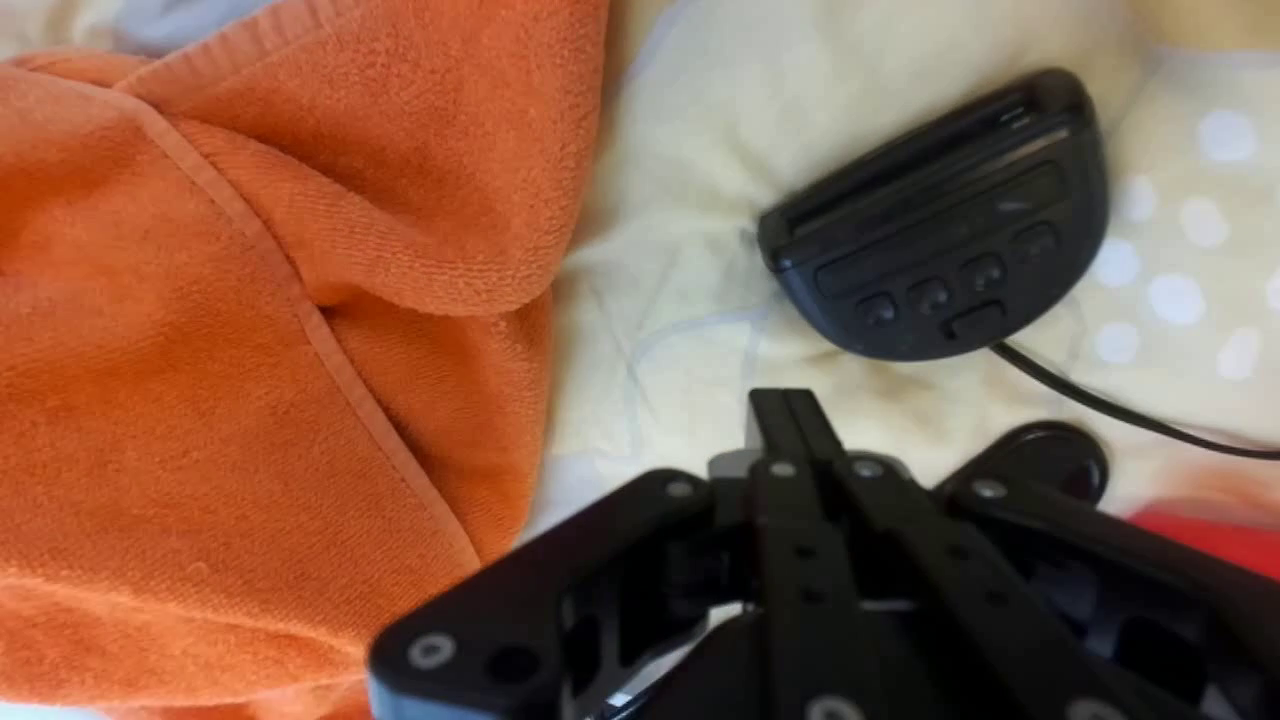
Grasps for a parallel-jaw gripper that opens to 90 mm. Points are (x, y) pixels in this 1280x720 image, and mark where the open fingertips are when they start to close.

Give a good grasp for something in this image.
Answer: [[883, 110], [984, 351]]

